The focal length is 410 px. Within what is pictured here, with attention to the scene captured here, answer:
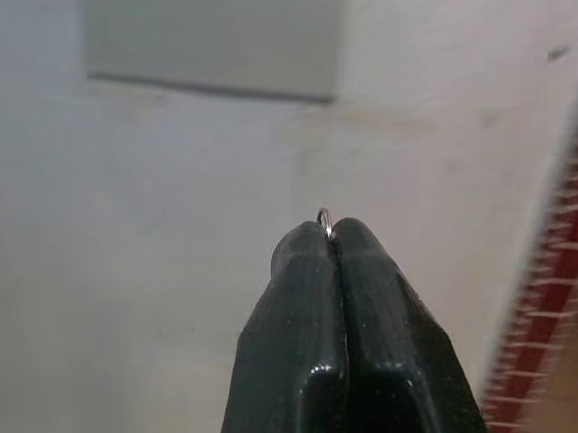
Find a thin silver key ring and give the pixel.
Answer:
(323, 217)

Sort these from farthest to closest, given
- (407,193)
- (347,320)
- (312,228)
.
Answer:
(407,193) → (312,228) → (347,320)

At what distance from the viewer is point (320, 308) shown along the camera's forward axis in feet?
0.205

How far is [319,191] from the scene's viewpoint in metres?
0.496

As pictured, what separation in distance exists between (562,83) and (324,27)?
0.251m

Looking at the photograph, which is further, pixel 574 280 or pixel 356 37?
pixel 574 280

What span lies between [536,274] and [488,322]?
0.292ft

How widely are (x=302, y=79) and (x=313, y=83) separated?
1.3cm

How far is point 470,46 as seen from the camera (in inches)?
16.17

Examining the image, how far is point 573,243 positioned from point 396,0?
343mm

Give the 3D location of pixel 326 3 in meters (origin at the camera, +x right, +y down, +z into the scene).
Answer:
(0.038, -0.217, 0.410)

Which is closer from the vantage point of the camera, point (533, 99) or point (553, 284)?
point (533, 99)

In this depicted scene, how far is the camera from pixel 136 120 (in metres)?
0.489

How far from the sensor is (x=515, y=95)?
424 millimetres

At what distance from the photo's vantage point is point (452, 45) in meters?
0.413

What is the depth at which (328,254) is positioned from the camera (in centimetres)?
7.6

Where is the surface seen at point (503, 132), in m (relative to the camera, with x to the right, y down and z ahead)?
(0.234, -0.092, 0.441)

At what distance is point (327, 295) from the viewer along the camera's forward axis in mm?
65
